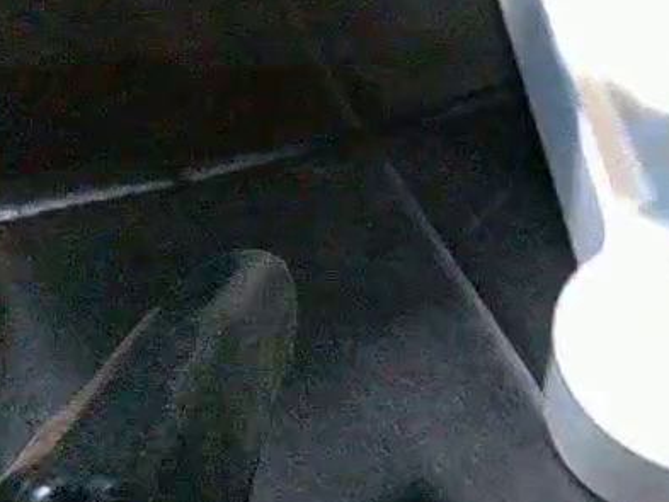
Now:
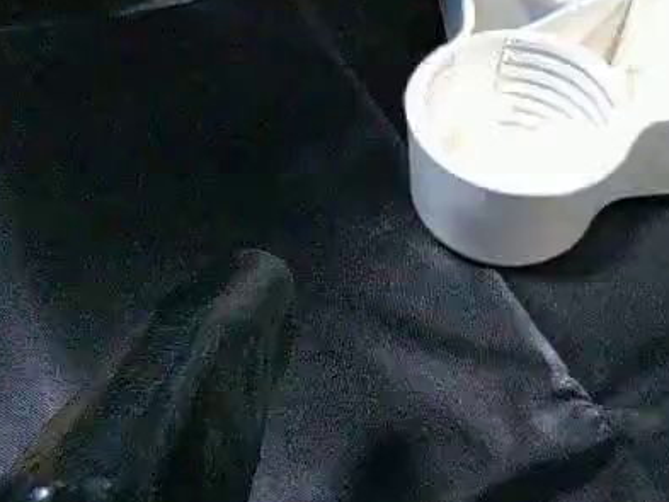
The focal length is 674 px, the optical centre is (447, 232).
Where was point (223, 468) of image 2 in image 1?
on the gripper
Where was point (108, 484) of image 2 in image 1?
on the gripper
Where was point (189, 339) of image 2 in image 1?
on the gripper
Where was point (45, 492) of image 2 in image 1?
on the gripper
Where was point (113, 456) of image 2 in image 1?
on the gripper
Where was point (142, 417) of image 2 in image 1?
on the gripper
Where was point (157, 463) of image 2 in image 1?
on the gripper
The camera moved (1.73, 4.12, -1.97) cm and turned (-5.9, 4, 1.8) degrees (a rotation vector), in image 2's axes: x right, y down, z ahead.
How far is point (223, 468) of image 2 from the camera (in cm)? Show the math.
Same point in image 1: it moves with the camera, so can't triangulate
Depth by eye ≈ 7.6 cm
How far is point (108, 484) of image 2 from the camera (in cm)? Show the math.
Same point in image 1: it moves with the camera, so can't triangulate
Depth by eye ≈ 5.8 cm
